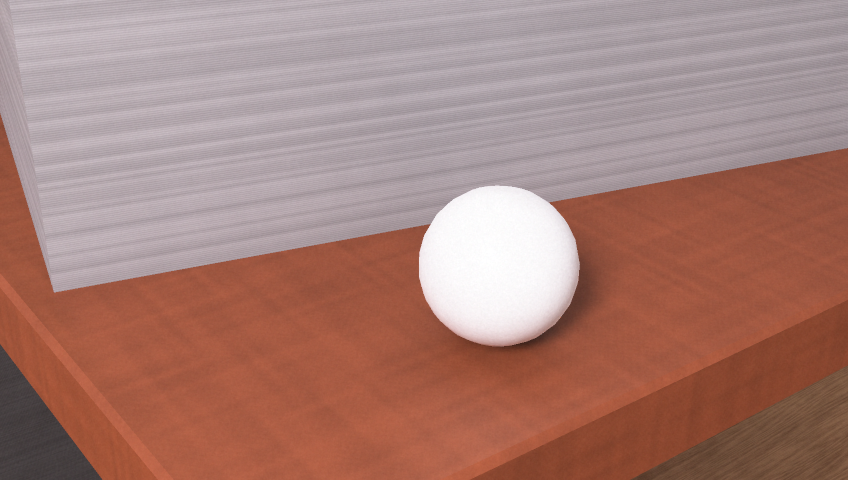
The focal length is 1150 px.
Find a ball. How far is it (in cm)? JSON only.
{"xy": [499, 265], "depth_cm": 28.5}
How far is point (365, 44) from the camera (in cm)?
34.0
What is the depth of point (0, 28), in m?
0.35
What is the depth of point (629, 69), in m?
0.38
